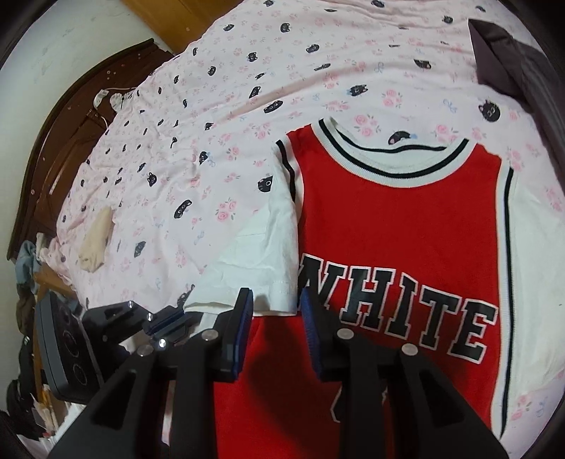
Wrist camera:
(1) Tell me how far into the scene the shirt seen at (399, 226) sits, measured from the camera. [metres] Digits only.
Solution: 0.136
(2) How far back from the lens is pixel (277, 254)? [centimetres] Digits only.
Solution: 14.7
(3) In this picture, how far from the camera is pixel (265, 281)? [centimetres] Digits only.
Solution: 14.3
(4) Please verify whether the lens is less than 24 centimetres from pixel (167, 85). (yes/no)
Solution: no
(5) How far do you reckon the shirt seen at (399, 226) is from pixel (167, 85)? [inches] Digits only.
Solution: 33.0
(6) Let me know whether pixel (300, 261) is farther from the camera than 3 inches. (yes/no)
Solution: yes
